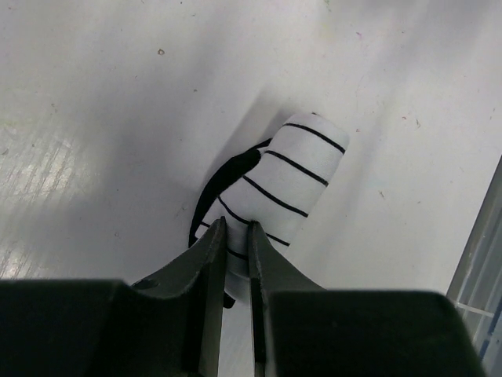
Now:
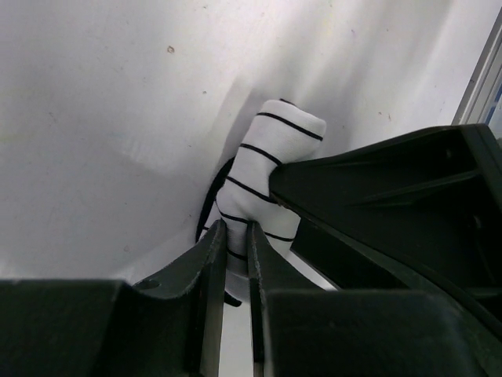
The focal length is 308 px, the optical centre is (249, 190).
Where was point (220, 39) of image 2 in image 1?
[210, 43]
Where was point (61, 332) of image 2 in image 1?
on the gripper
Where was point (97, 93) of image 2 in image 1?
[93, 89]
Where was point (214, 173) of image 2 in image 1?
[208, 169]
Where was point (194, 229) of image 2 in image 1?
[188, 223]
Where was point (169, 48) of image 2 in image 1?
[159, 51]
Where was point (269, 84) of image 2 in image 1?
[265, 84]
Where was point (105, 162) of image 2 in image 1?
[99, 149]
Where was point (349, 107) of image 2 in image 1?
[363, 110]
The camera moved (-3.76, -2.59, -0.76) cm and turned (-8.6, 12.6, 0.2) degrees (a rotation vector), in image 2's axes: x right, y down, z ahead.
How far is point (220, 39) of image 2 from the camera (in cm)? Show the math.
Same point in image 1: (210, 43)
Lens distortion: small
Corrected for the turn = (210, 43) rotated by (8.6, -12.6, -0.2) degrees = (130, -29)
Shift in x = 130 - 220 = -90 px
Pixels from centre = 130 - 249 = -119 px
Depth = (focal length × move right - pixels from centre × move ahead) / shift = (308 × (-3.76) - (-119) × (-0.76)) / (-90) = (-1158.08 - 90.44) / (-90) = -1248.52 / (-90) = 13.9 cm
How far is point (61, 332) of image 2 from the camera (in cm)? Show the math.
Same point in image 1: it moves with the camera, so can't triangulate
Depth by eye ≈ 3.0 cm
